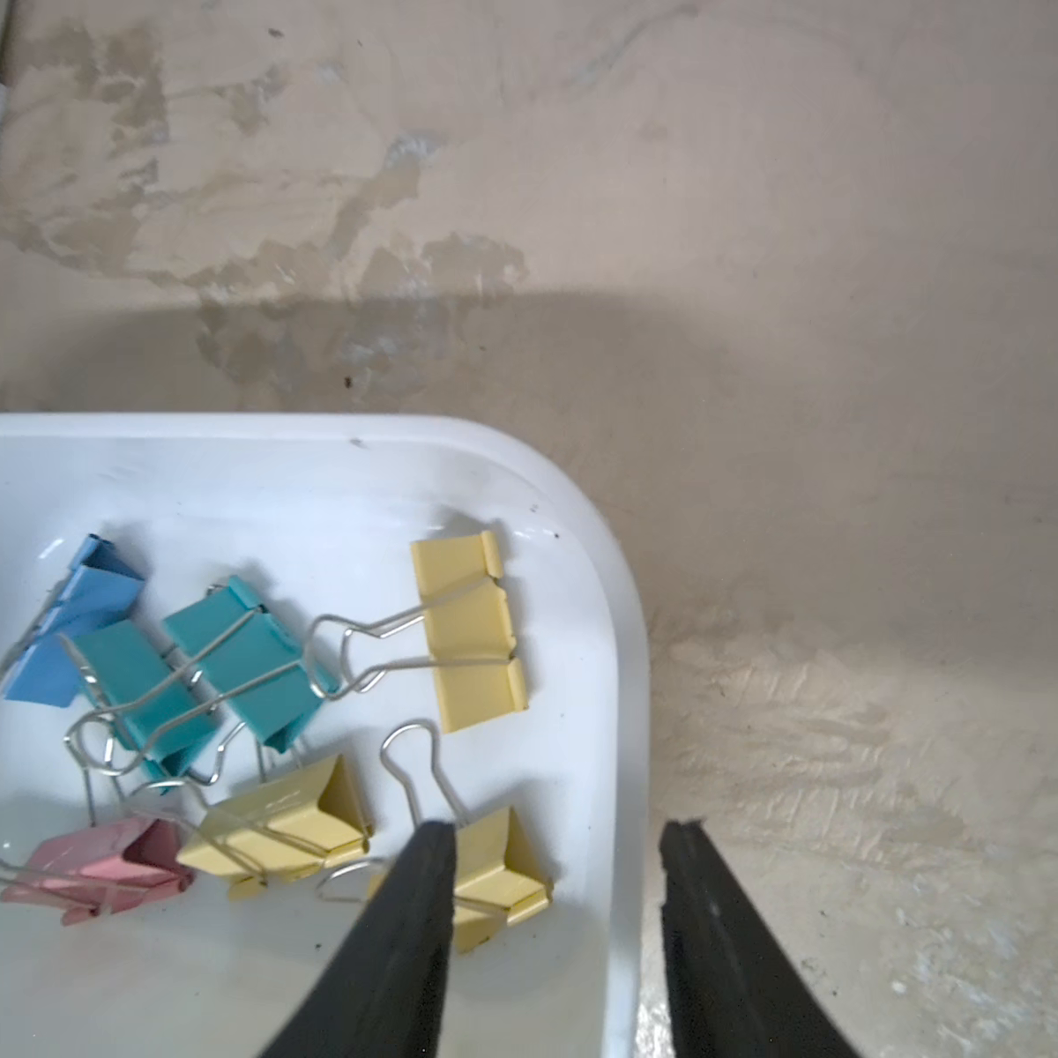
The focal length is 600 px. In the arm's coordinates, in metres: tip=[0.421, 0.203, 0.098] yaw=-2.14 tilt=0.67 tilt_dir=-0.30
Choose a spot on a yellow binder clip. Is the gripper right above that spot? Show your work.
Yellow binder clip: pixel (458, 567)
Where the gripper would land: (619, 764)
Gap right in the picture ≈ -0.047 m
Gap up in the picture ≈ 0.053 m
Picture right, in the arm's axes = (cos(yaw), sin(yaw)) = (cos(-2.14), sin(-2.14)) = (-0.539, -0.842)
Picture up, in the arm's axes = (-sin(yaw), cos(yaw)) = (0.842, -0.539)
Move = gap right · picture right + gap up · picture up = -0.047 · (-0.539, -0.842) + 0.053 · (0.842, -0.539) = (0.070, 0.011) m
Target = tip + move = (0.421, 0.203) + (0.070, 0.011) = (0.491, 0.214) m
Length of the move = √(0.070² + 0.011²) = 0.071 m
Lined up (within 0.02 m)? 0.071 ≥ 0.02, so no
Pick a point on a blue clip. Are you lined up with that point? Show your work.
Blue clip: pixel (259, 648)
Where the gripper would land: (619, 764)
Gap right in the picture ≈ -0.115 m
Gap up in the picture ≈ 0.030 m
Picture right, in the arm's axes = (cos(yaw), sin(yaw)) = (cos(-2.14), sin(-2.14)) = (-0.539, -0.842)
Picture up, in the arm's axes = (-sin(yaw), cos(yaw)) = (0.842, -0.539)
Move = gap right · picture right + gap up · picture up = -0.115 · (-0.539, -0.842) + 0.030 · (0.842, -0.539) = (0.087, 0.081) m
Target = tip + move = (0.421, 0.203) + (0.087, 0.081) = (0.508, 0.284) m
Length of the move = √(0.087² + 0.081²) = 0.119 m
Lined up (within 0.02 m)? 0.119 ≥ 0.02, so no
